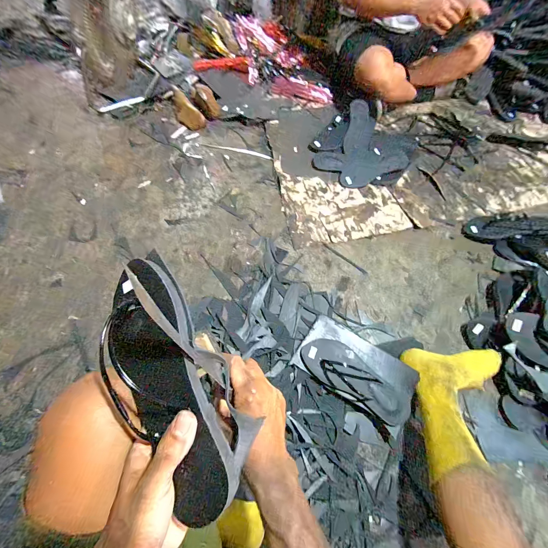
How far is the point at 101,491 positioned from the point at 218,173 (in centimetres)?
90.0

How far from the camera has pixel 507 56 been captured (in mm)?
1110

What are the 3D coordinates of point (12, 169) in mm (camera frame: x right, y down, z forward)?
(-894, -358, 932)

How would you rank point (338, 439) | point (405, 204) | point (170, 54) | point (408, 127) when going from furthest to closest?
point (170, 54) > point (408, 127) > point (405, 204) > point (338, 439)

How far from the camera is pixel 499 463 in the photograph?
0.584 metres

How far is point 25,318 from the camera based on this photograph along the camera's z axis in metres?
0.692

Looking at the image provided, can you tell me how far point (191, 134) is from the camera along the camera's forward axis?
41.28 inches

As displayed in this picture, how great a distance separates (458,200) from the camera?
94.8cm

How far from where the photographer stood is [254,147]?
1.030 metres

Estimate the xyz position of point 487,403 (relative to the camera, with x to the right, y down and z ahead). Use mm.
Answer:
(489, 297, 625)

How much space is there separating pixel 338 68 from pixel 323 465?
1.471 m

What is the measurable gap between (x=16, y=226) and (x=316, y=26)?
5.198 ft

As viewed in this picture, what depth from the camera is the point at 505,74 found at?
3.748 feet

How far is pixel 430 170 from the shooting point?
3.304ft

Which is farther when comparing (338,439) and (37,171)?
(37,171)

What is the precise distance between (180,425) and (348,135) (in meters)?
1.058

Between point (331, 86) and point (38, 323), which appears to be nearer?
point (38, 323)

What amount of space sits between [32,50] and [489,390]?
2.195 m

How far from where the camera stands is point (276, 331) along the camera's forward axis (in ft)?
2.227

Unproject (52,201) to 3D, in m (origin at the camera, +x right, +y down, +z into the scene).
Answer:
(-0.708, -0.231, 0.871)

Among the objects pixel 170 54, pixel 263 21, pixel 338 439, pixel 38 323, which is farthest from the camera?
pixel 263 21

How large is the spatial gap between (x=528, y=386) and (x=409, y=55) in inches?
48.19

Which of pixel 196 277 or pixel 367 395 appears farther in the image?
pixel 196 277
